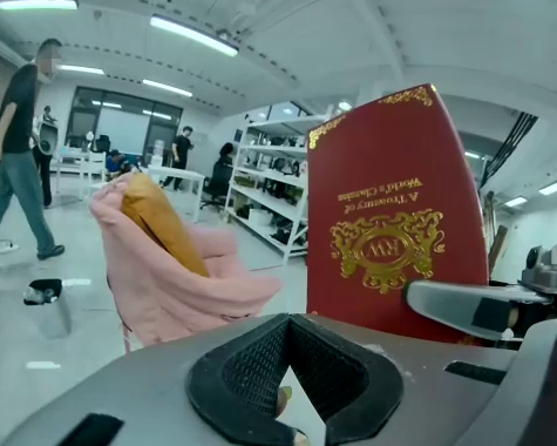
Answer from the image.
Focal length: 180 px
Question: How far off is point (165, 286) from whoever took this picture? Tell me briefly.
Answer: Seen from the camera, point (165, 286) lies at a depth of 0.40m.

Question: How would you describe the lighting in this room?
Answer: The room is brightly lit by white ceiling lights.

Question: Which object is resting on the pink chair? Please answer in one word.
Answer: Cushion

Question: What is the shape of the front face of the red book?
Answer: The front face of the red book is rectangular.

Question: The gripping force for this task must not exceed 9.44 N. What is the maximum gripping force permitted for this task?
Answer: The maximum permitted gripping force is 9.44 N.

